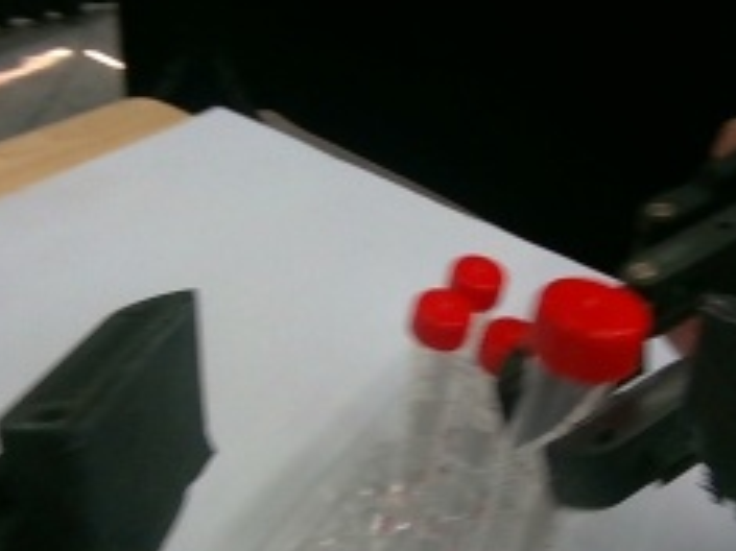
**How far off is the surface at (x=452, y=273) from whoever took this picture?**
9.6 inches

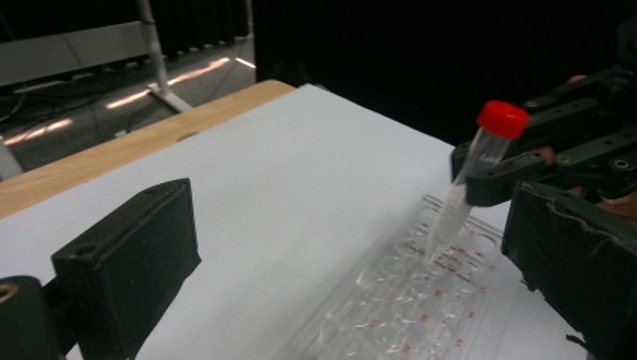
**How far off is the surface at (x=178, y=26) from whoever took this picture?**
82.2 inches

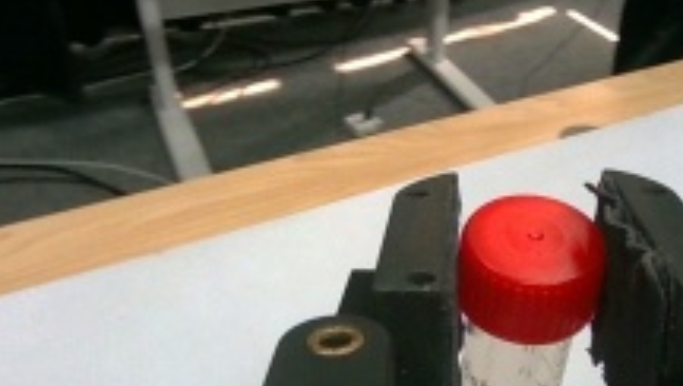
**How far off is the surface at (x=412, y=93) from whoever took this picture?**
74.0 inches

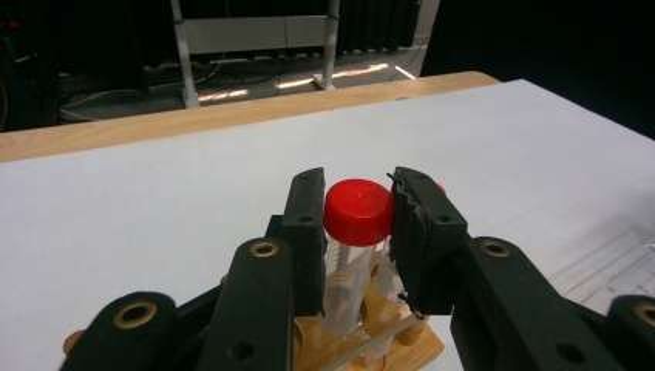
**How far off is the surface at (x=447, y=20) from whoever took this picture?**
55.8 inches

